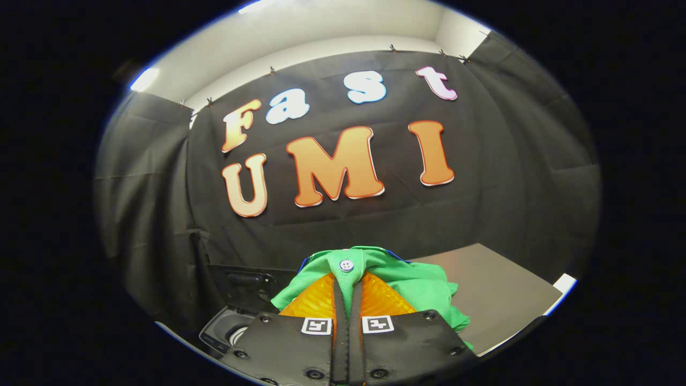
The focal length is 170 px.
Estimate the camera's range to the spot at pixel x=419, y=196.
62.3 cm.
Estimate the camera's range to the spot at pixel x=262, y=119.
68.9 cm.
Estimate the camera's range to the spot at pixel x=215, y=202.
70.6 cm.
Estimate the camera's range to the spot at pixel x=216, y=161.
72.2 cm.
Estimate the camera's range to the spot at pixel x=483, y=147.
59.1 cm.
